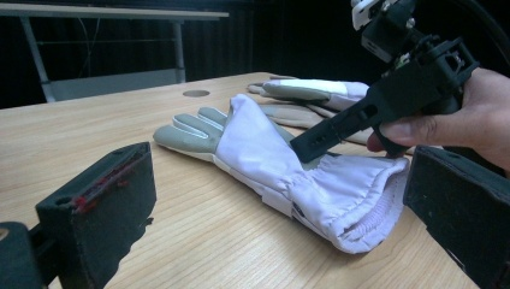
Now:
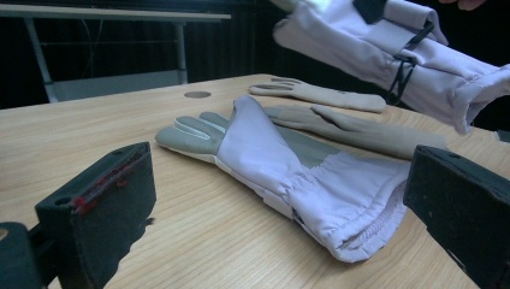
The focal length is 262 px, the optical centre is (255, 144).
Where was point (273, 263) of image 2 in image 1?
[274, 262]
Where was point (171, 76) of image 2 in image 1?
[169, 75]
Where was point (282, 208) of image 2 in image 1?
[281, 206]
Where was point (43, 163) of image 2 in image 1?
[42, 163]
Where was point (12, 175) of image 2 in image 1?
[10, 176]
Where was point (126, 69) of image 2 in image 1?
[124, 68]
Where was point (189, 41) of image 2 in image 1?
[187, 40]
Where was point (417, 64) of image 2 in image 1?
moved
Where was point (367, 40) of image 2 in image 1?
moved
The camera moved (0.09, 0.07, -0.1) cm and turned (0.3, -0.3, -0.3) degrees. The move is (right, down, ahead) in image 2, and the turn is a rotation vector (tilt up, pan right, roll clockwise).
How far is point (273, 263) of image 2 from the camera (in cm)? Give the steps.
Match in image 1: (274, 262)
Lens distortion: small
Without the rotation = (274, 262) rotated by (-0.3, 0.3, 0.3) degrees = (275, 264)
Disparity in x = 275 - 273 = 2 px, too small to triangulate
Depth ≈ 16.0 cm
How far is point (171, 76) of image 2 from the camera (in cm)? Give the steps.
Match in image 1: (169, 75)
Lens distortion: small
Without the rotation = (169, 75) rotated by (-0.3, 0.3, 0.3) degrees = (171, 76)
Disparity in x = 171 - 171 = 0 px, too small to triangulate
Depth ≈ 125.5 cm
